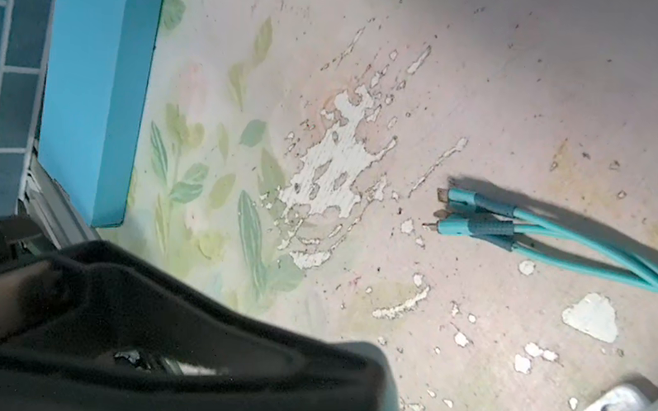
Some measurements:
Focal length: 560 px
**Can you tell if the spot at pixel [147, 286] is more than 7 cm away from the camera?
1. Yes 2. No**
1

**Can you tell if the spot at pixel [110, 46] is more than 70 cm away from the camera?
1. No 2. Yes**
1

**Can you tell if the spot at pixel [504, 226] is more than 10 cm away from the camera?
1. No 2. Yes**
2

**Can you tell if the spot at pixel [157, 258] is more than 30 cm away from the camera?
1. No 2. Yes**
2

